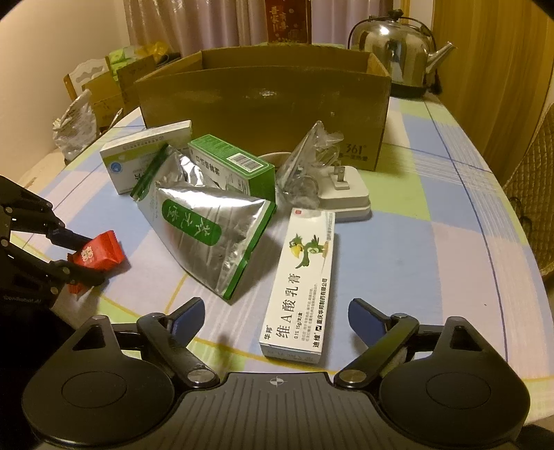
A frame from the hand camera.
Estimate the camera's range to the point at (351, 353).

16.6cm

Need depth of the point at (379, 65) from the camera.

27.0cm

Guess how far the point at (149, 441) is from the lens.

3.3cm

For this image, is the camera closer to the point at (473, 186) or not, when compared with the point at (351, 252)? Return a boolean.

false

